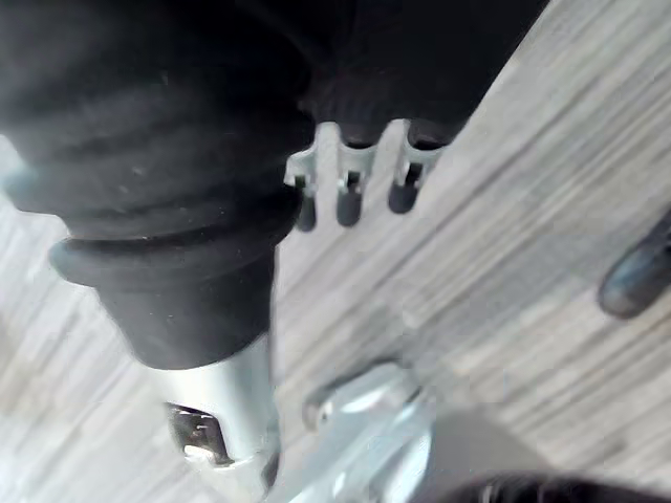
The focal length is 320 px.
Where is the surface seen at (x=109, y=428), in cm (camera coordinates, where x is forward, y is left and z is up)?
(76.3, 52.7, -39.8)

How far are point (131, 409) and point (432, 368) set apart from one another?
27.05 inches

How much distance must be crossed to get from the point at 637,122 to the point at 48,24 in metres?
0.601

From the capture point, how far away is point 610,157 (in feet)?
1.383

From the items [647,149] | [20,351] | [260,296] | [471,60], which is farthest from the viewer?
[20,351]

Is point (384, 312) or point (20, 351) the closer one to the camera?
point (384, 312)

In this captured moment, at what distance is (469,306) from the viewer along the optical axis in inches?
19.05

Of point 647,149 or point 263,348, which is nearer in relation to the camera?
point 263,348

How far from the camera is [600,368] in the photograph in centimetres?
43.8

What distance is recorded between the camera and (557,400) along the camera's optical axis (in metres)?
0.455

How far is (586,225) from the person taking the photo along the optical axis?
0.434 meters

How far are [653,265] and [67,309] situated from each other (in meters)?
1.146

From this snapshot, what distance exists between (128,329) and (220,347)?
23 mm

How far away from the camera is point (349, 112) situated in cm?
10.4

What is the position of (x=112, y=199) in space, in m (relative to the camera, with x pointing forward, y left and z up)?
(0.059, 0.040, 0.012)

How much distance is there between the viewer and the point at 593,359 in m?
0.440

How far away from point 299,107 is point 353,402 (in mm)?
534

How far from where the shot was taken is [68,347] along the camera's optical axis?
0.794 meters

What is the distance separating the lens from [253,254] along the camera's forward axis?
0.234ft

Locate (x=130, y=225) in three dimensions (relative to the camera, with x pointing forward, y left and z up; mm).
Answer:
(63, 39, 8)

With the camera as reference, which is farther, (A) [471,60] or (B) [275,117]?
(A) [471,60]

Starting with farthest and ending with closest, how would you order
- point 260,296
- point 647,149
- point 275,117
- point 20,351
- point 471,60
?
point 20,351 → point 647,149 → point 471,60 → point 260,296 → point 275,117

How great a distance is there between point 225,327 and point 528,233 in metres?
0.493
